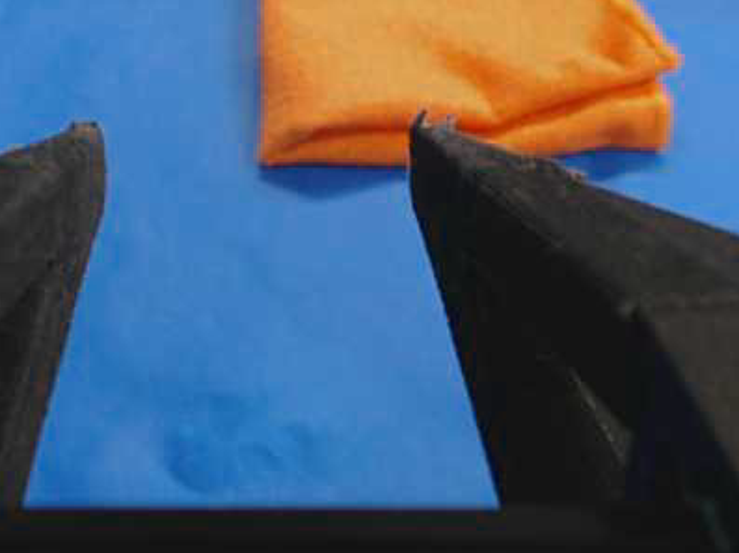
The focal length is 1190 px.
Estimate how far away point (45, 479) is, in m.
0.352
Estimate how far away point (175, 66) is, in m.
0.475
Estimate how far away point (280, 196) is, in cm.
42.2
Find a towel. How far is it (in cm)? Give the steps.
Location: (453, 13)
Opposite edges: (261, 13), (643, 13)
Size in pixels = 643 - 261 = 382 px
Real size ≈ 14.2 cm
Depth = focal length · real size / size in pixels = 1190 · 14.2 / 382 = 44.2 cm
